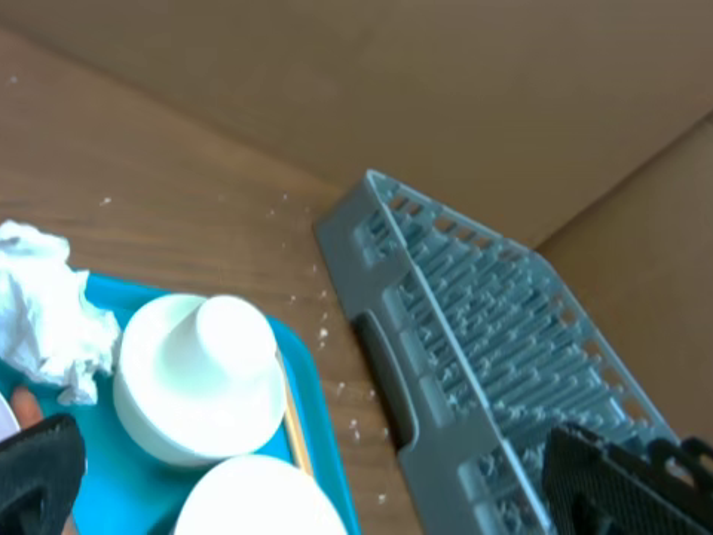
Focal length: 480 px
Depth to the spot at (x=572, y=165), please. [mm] About 955 mm.
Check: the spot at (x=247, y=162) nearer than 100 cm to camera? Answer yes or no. Yes
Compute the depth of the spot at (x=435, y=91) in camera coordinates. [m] Its depth is about 0.71 m.
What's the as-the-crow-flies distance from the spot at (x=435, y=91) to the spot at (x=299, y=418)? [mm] Around 522 mm, point to point.
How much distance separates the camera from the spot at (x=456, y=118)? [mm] Estimated at 770 mm.
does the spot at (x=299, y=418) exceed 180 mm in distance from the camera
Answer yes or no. Yes
